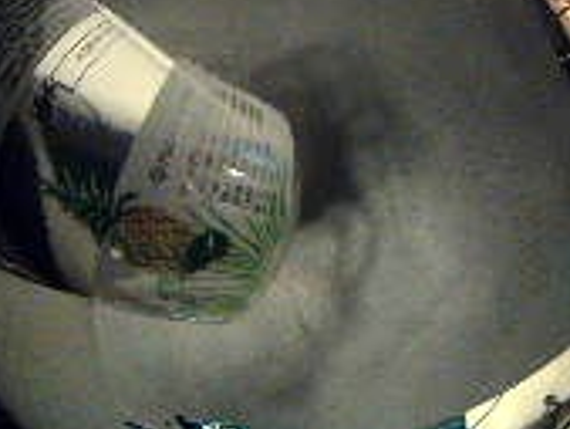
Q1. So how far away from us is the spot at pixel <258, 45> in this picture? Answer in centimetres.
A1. 26.9 centimetres

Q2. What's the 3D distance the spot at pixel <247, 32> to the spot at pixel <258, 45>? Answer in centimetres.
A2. 2.9 centimetres

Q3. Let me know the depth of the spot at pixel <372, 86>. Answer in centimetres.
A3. 24.1 centimetres

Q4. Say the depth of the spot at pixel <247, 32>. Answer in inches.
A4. 10.7 inches

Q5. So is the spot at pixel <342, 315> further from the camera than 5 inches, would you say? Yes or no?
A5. Yes

